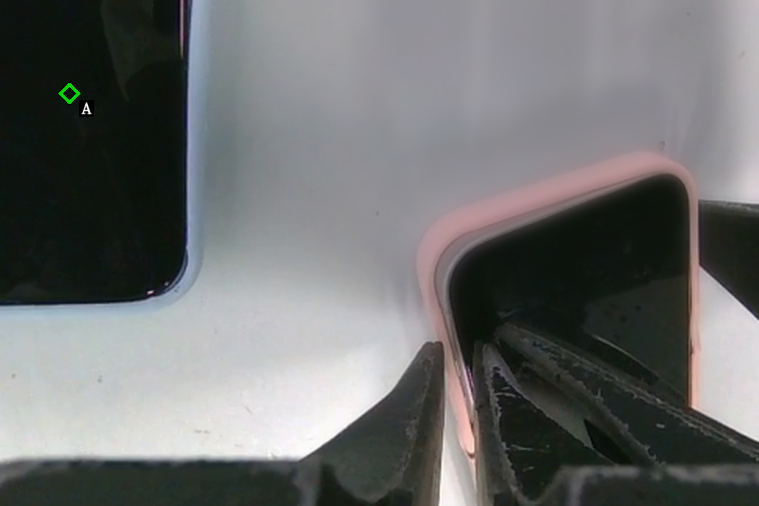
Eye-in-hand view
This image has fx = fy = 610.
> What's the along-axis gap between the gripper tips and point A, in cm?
1.0 cm.
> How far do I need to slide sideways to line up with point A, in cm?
Looks like 6.6 cm left.
